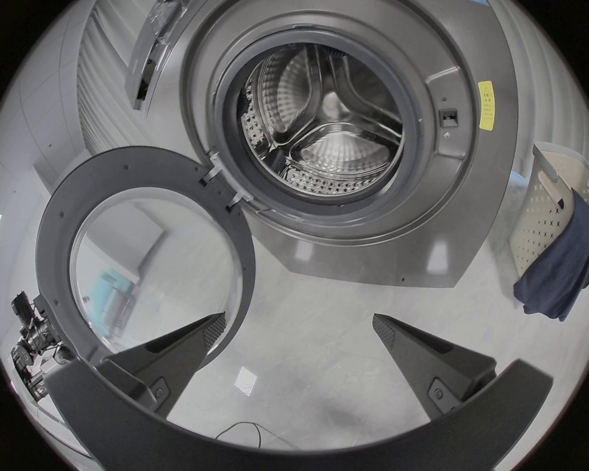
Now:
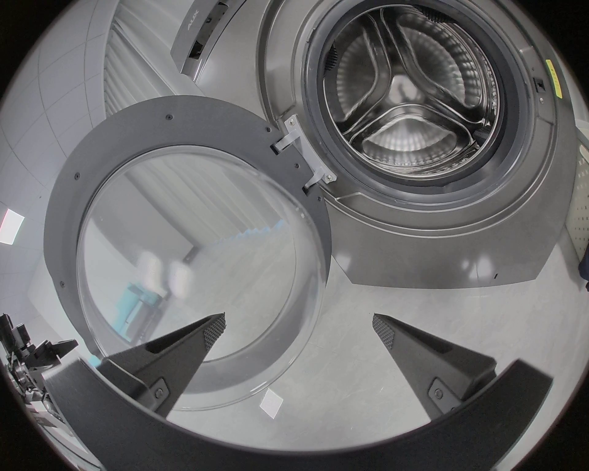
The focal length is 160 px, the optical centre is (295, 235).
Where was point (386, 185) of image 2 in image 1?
[293, 203]
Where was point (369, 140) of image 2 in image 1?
[307, 150]
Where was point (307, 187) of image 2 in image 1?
[230, 206]
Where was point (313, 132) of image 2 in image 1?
[231, 165]
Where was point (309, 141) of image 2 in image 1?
[230, 172]
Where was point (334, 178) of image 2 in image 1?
[252, 198]
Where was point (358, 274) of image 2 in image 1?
[288, 263]
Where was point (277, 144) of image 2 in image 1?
[205, 178]
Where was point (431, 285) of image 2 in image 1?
[349, 279]
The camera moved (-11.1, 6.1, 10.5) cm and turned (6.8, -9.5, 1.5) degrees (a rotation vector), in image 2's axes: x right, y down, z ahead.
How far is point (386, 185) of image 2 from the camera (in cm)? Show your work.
In image 1: (293, 203)
Lens distortion: too large to triangulate
Estimated depth ≈ 24.6 cm
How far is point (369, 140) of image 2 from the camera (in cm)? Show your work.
In image 1: (307, 150)
Lens distortion: too large to triangulate
Estimated depth ≈ 42.5 cm
